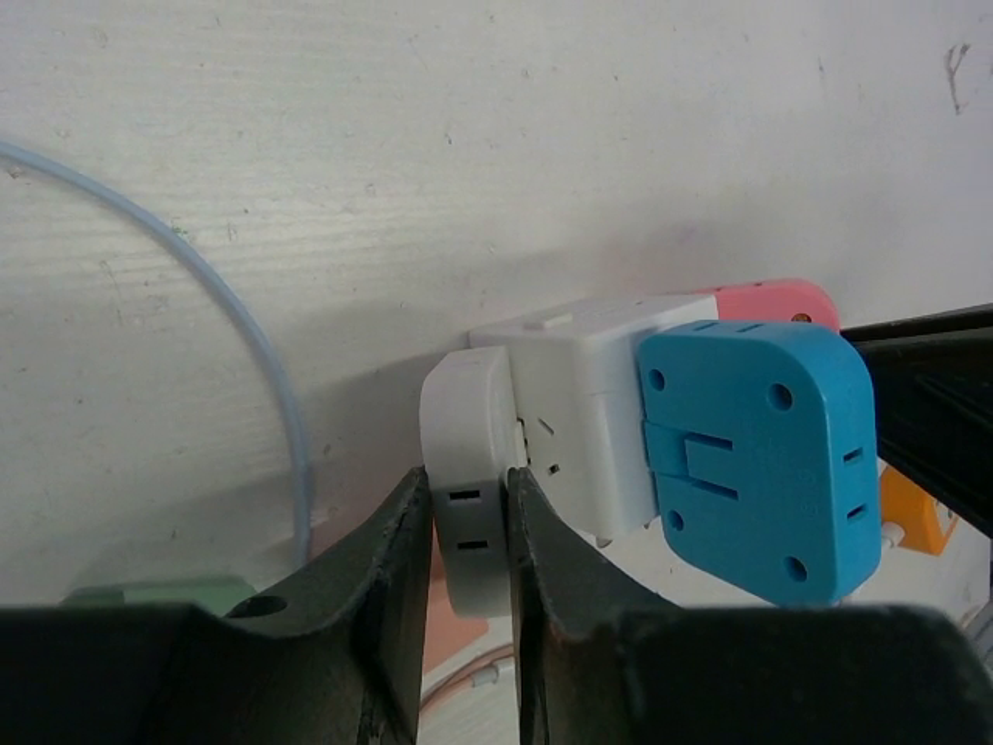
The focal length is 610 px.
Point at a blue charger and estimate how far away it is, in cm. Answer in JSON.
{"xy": [761, 412], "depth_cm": 12.8}
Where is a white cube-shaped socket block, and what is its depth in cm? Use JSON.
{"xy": [574, 371], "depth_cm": 15.7}
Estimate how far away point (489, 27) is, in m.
0.20
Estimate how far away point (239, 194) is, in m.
0.16
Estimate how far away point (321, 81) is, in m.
0.17
